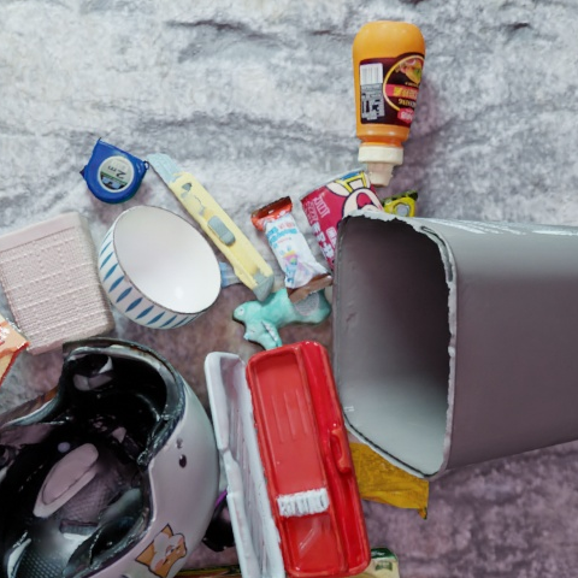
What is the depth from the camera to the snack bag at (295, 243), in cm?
102.0
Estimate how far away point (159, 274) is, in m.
0.975
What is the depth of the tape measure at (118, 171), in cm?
105.3
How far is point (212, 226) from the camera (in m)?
1.029
